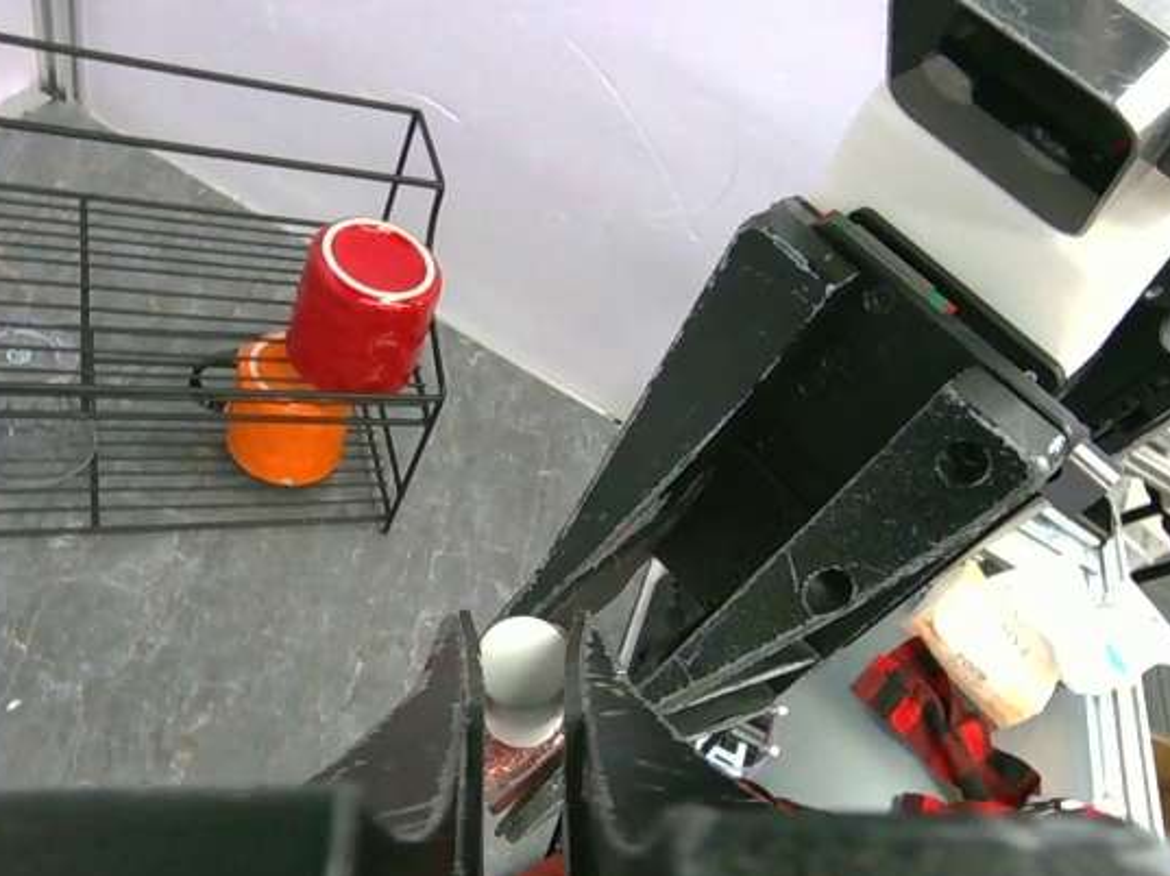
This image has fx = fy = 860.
<question>After a quarter turn to the left, which edge would the orange cup at pixel <284, 452> be closer to, the top or bottom?
(a) bottom
(b) top</question>
<answer>a</answer>
<question>Were the photo reflected across its vertical midline, where would the orange cup at pixel <284, 452> end up, left or right?
(a) right
(b) left</question>
<answer>a</answer>
